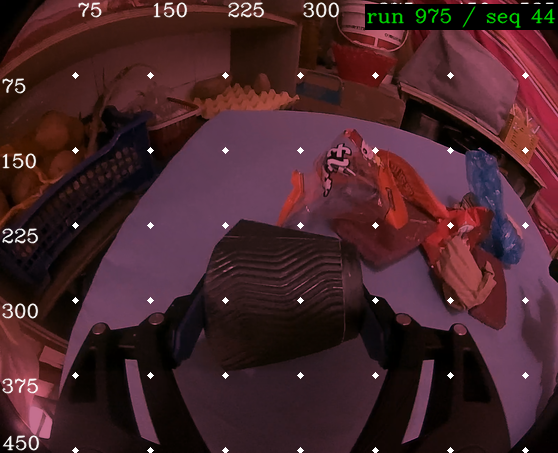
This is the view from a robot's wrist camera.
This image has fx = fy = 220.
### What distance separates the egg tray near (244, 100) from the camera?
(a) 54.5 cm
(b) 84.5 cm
a

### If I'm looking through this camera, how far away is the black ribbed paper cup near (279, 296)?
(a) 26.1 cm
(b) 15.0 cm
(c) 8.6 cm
c

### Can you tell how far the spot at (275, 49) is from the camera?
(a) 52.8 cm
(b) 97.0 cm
a

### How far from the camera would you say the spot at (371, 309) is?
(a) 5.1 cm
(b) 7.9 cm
b

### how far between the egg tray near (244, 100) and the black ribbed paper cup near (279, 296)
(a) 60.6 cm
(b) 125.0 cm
a

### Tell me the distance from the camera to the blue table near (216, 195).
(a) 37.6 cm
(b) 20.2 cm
b

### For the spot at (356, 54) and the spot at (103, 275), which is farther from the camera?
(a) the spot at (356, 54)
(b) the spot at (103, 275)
a

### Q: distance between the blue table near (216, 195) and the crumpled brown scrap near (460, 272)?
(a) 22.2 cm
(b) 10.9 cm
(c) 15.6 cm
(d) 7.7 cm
a

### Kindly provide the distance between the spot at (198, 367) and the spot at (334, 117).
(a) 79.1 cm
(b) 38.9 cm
b

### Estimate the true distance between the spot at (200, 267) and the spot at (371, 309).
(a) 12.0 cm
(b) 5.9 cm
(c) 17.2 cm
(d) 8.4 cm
a

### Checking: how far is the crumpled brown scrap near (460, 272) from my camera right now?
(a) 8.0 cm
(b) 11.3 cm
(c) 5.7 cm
b

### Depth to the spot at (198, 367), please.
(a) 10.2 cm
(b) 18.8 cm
a

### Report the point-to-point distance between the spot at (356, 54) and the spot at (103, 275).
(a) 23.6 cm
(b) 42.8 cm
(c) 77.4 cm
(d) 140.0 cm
c

